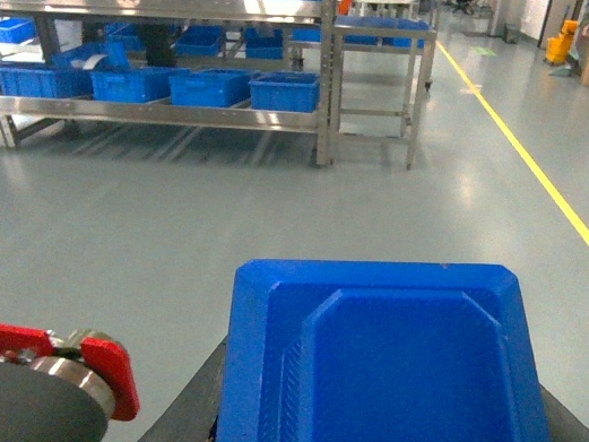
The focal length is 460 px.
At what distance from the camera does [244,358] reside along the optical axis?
65 mm

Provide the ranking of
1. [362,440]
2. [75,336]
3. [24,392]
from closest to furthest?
[362,440]
[24,392]
[75,336]

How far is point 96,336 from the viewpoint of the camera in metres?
0.408

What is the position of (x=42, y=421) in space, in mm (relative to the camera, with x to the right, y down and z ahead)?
(-184, 147, 341)

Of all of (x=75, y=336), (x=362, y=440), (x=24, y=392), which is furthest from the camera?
(x=75, y=336)

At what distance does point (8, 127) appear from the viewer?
285.9cm

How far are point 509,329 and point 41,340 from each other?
434mm

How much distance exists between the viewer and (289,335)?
0.216 ft

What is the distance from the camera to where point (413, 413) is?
2.49 inches

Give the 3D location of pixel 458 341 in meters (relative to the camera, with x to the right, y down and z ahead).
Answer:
(0.024, 0.018, 0.066)

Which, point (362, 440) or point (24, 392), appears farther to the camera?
point (24, 392)

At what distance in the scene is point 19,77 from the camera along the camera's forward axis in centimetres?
261.3

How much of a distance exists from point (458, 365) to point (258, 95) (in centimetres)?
254.6

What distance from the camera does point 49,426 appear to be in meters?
0.340

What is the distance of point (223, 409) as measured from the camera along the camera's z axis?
0.207ft

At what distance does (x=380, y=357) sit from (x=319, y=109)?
2.614m

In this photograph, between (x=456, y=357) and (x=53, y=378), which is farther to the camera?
(x=53, y=378)

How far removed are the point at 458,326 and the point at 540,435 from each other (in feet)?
0.061

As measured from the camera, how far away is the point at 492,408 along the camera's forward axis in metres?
0.062

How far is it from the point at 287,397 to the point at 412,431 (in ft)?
0.060

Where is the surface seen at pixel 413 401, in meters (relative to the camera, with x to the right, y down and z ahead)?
(0.017, 0.026, 0.063)

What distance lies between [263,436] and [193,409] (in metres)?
0.012

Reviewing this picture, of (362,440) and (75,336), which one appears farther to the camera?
(75,336)
